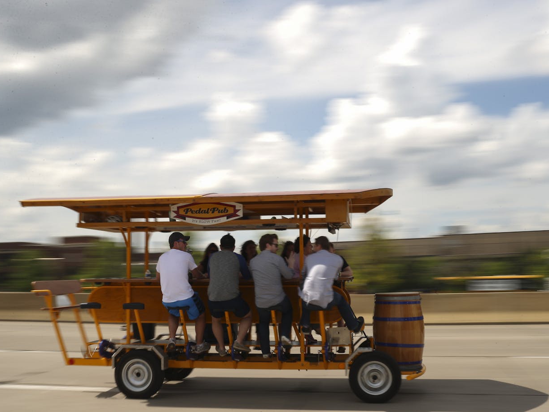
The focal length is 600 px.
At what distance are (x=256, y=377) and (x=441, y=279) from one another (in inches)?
378

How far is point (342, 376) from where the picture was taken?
8.98 m

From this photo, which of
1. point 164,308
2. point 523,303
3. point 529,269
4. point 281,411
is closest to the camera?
point 281,411

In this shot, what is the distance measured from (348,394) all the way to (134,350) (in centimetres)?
282

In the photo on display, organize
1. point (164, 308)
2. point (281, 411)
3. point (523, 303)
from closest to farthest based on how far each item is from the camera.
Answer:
point (281, 411)
point (164, 308)
point (523, 303)

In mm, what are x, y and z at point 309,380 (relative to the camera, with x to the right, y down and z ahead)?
(518, 2553, 8806)

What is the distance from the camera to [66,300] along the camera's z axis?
8264 mm

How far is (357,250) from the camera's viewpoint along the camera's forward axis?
1840cm

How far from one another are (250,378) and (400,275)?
9830mm

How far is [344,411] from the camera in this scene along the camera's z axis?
695cm

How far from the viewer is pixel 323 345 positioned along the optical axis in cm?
748

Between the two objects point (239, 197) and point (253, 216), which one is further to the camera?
point (253, 216)

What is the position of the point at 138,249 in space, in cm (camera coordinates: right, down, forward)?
(-265, 84, 1169)

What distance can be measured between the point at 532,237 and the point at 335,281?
24866mm

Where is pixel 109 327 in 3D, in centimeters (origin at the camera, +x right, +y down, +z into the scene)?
(-434, 319, 1585)

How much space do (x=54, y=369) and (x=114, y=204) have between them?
376 centimetres

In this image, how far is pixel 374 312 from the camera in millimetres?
7625

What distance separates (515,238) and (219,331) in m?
25.0

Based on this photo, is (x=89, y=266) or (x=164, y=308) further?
(x=89, y=266)

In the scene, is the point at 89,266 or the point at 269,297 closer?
the point at 269,297

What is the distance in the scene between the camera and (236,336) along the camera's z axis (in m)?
8.44

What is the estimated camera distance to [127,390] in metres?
7.74

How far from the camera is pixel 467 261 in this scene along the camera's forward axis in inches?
757
